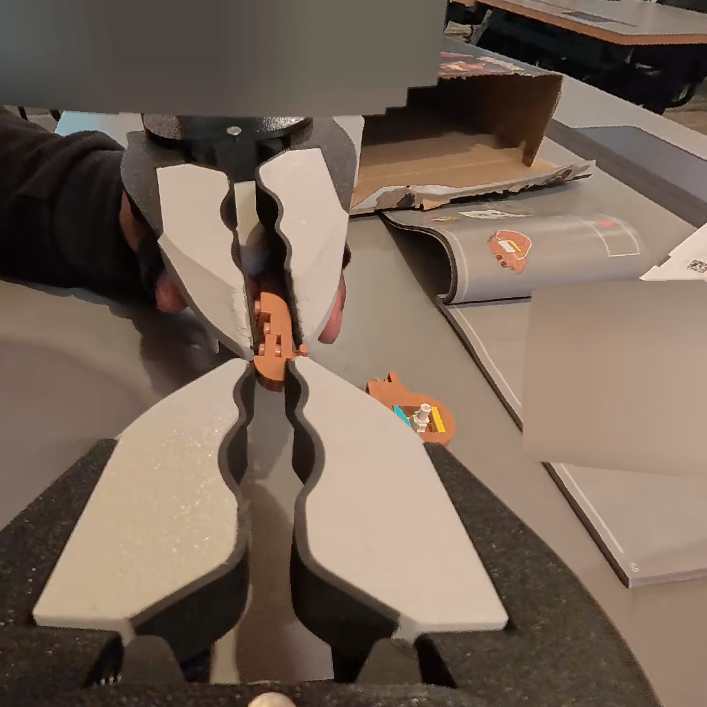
### How far does pixel x=334, y=688 lie from the point of view of this shot in cm? No need to be exact.
approximately 5 cm

### Out of pixel x=683, y=204 and pixel x=83, y=230, which one is the farther away?
pixel x=683, y=204

### Depth of pixel x=198, y=502 from the viewer in cm? No need to be exact.
approximately 8 cm

### Does pixel x=199, y=533 sit beyond the 9 cm mark from the camera? Return a boolean.
false

